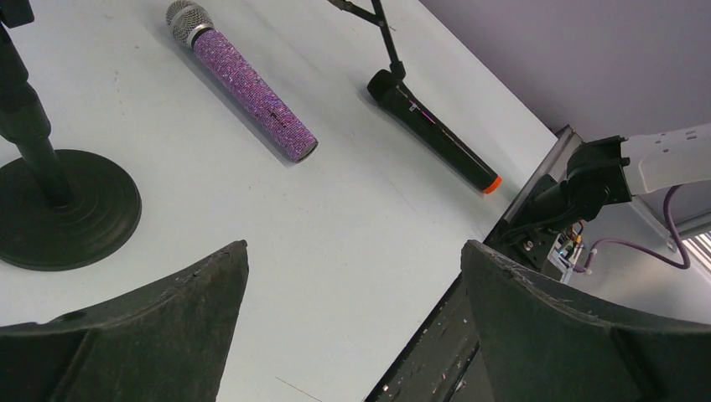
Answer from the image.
Given the gripper's current pointing direction, how far ahead of the fingertips is the black tripod stand near [70, 198]? Use a full sentence.
The approach depth from the fingertips to the black tripod stand near [70, 198] is about 10.9 centimeters.
how far till the fingertips are even with the purple glitter microphone near [189, 20]
Use a full sentence.
Projected onto the approach axis, the distance from the fingertips to the purple glitter microphone near [189, 20] comes to 35.0 centimeters.
What is the projected distance from the fingertips to the black round-base stand near [55, 239] along the approach direction? Use a full sentence.
In the gripper's forward direction, the gap from the tips to the black round-base stand near [55, 239] measures 7.8 centimeters.
how much to nudge the hand left or right for the purple glitter microphone near [189, 20]
Use a full sentence.
The TCP must translate sideways to align with the purple glitter microphone near [189, 20], by 19.5 centimeters to the left.
Does the end effector need a leftward or rightward shift to align with the black round-base stand near [55, 239]? Use a full sentence.
The side of the gripper that the black round-base stand near [55, 239] is on is the left.
